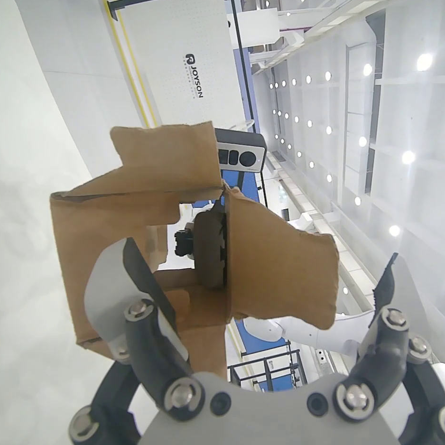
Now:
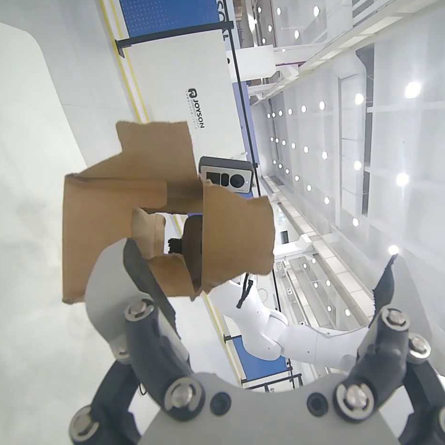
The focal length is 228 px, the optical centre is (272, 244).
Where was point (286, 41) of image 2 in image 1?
[291, 5]
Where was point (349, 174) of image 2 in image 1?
[353, 150]
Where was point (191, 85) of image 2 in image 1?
[189, 50]
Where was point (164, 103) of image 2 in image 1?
[160, 71]
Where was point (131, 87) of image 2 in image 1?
[125, 53]
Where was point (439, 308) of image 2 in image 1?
[436, 289]
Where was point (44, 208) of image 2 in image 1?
[26, 185]
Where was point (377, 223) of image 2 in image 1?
[380, 202]
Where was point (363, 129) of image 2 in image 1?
[370, 103]
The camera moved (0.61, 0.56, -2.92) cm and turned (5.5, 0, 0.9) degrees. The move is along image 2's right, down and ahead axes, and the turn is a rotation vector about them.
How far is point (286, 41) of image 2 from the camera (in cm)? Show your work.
Same point in image 1: (291, 5)
Lens distortion: too large to triangulate
Estimated depth ≈ 601.6 cm
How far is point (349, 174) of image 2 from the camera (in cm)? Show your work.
Same point in image 1: (353, 150)
Lens distortion: small
With the camera's turn undone = (353, 150) rotated by (-5.5, 0, -0.9) degrees = (349, 174)
Shift in x = 349 - 349 = 0 px, too small to triangulate
Estimated depth ≈ 612.1 cm
